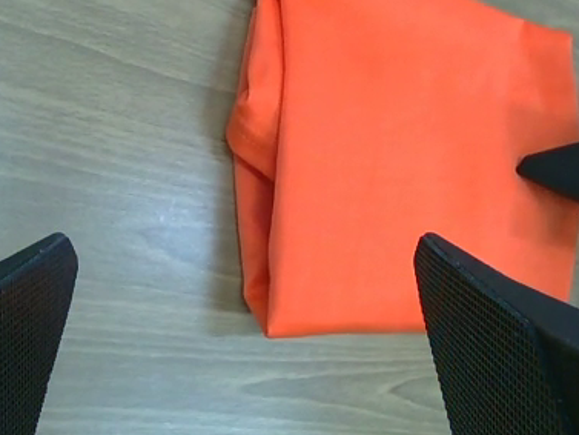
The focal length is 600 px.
The forward distance from the fingertips along the tool axis to the orange cloth at (393, 100) is 173 millimetres.
The sideways correction needed to align the end effector with the orange cloth at (393, 100) is 80 millimetres to the right.
